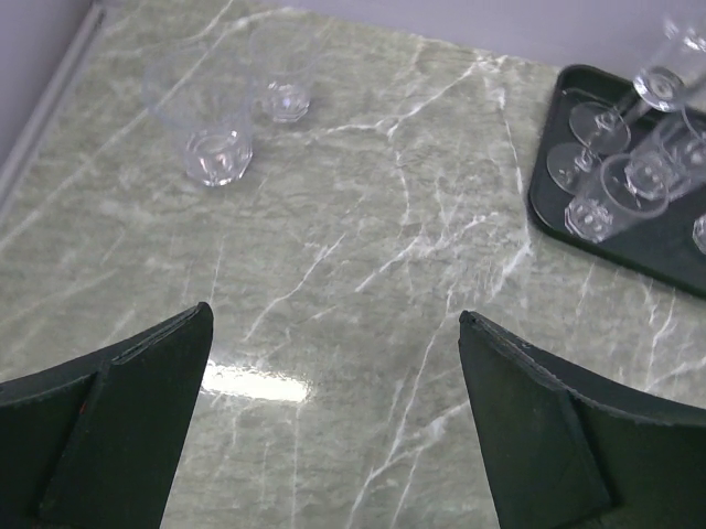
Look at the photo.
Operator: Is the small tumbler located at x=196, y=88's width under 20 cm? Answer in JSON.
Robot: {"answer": true}
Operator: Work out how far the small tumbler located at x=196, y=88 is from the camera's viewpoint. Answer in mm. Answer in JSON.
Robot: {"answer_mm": 444}
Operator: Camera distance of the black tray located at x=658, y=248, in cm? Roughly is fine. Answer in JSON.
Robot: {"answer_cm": 44}
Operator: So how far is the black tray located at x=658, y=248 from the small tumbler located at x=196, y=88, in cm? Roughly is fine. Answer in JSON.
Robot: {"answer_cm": 50}
